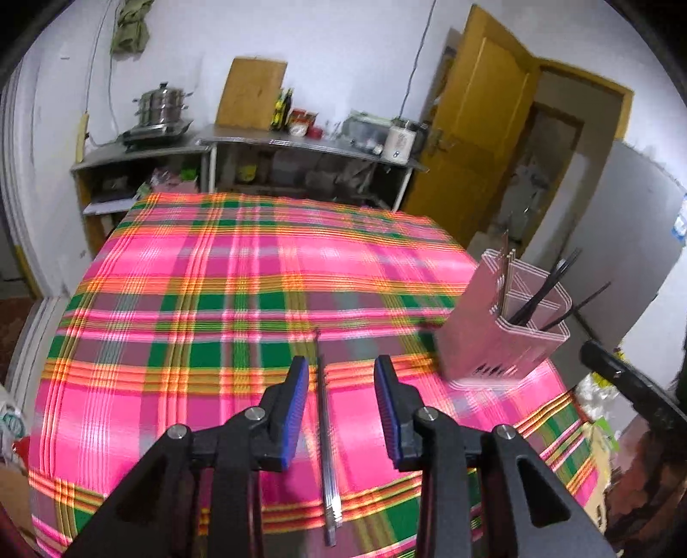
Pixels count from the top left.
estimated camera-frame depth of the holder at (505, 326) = 22.5 centimetres
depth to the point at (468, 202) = 170.0 centimetres
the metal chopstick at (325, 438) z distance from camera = 21.5 centimetres
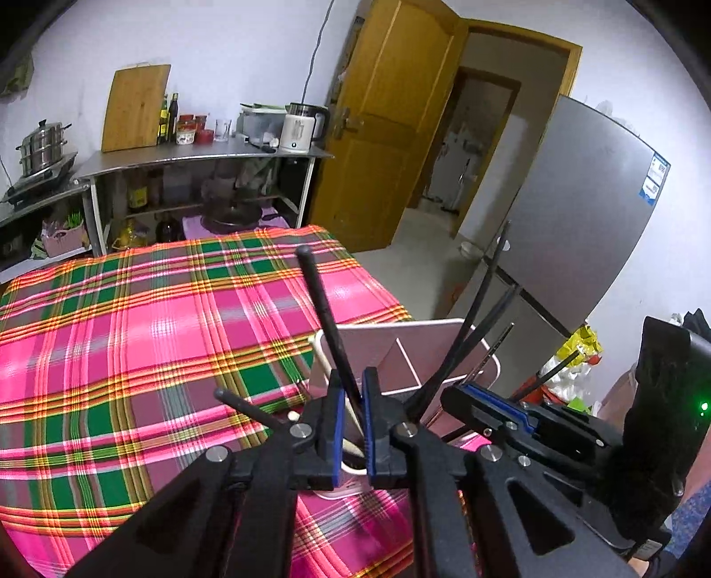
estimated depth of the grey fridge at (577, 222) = 66.1 centimetres
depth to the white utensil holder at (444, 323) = 23.0 centimetres
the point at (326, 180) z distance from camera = 137.9 centimetres
